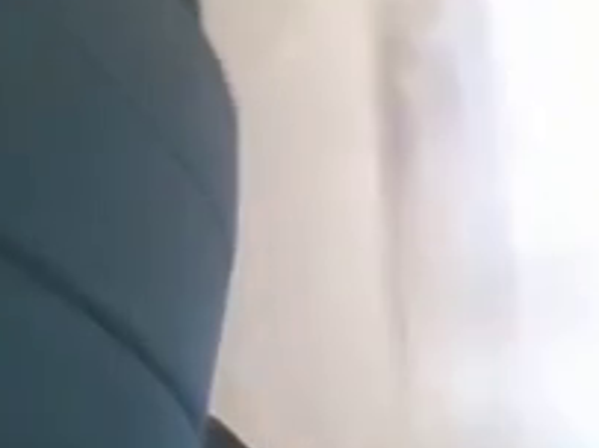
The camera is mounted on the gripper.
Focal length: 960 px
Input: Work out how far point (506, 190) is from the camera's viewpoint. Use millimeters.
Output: 247 millimeters
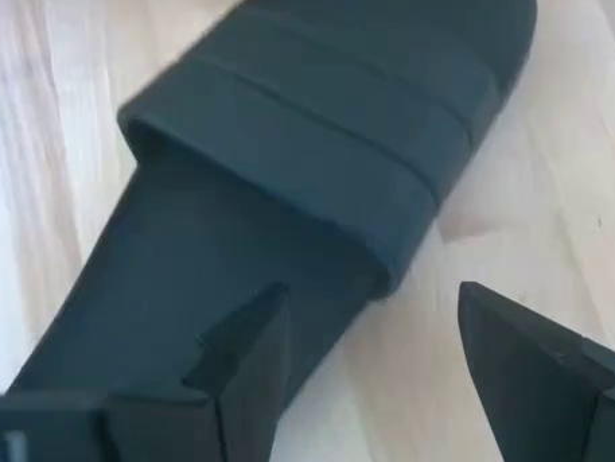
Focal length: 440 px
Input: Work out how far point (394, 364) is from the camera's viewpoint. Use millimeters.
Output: 166 millimeters
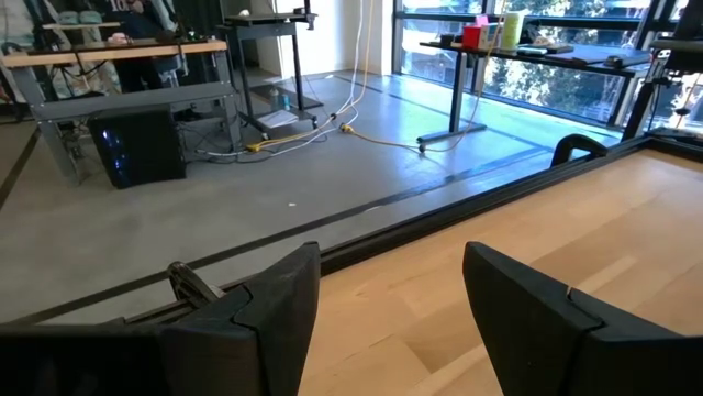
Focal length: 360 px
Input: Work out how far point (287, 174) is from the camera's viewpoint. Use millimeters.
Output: 2392 millimeters
